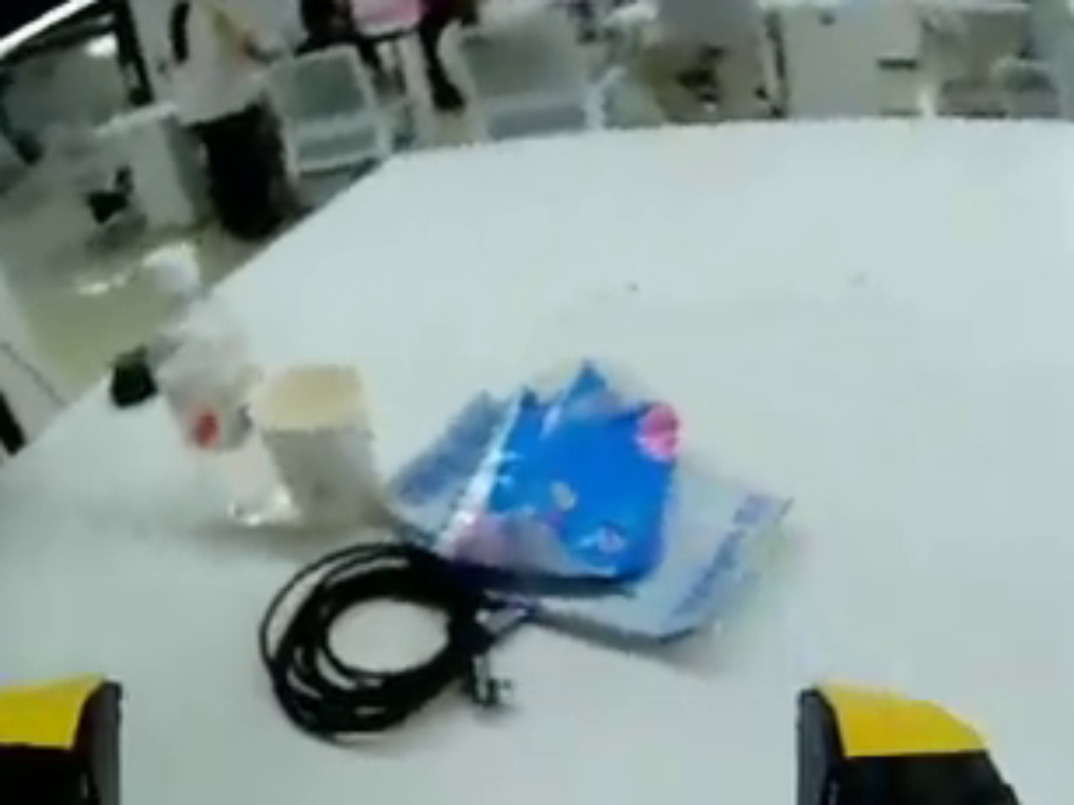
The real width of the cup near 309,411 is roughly 5.6 cm.
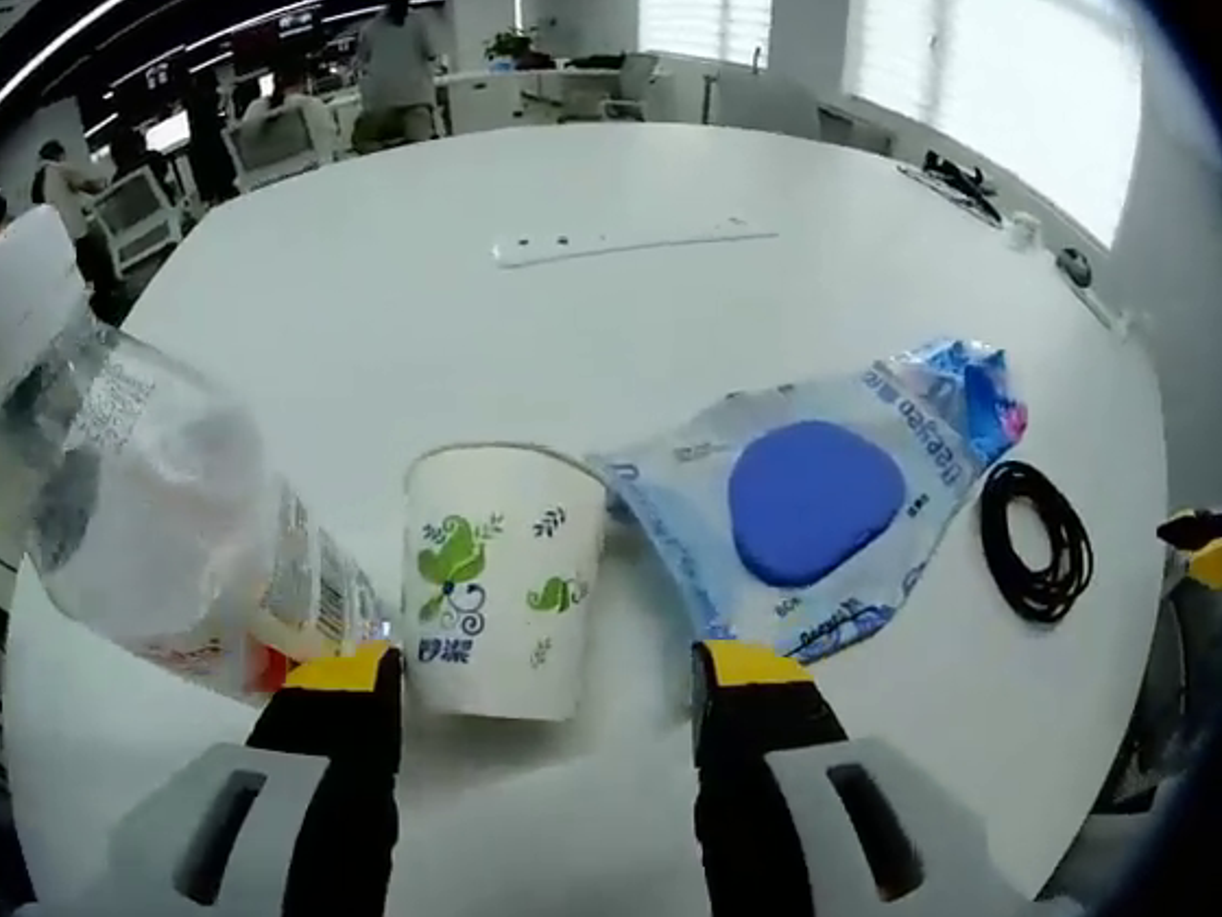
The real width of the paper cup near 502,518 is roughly 5.5 cm.
